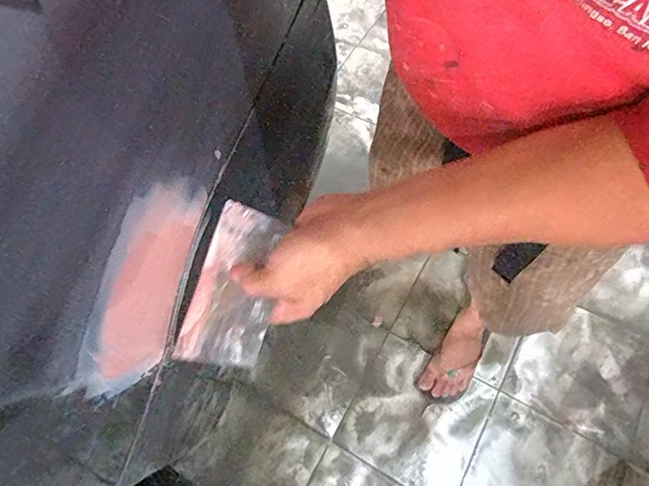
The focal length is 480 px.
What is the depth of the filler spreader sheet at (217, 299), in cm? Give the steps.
Opposite edges: (262, 212), (211, 364)
Actual size ≈ 13.9 cm
Apparent size = √((262 − 211)² + (364 − 212)²) = 160 px
Distance from the camera = focal length × actual size / apparent size = 480 × 13.9 / 160 = 41.7 cm
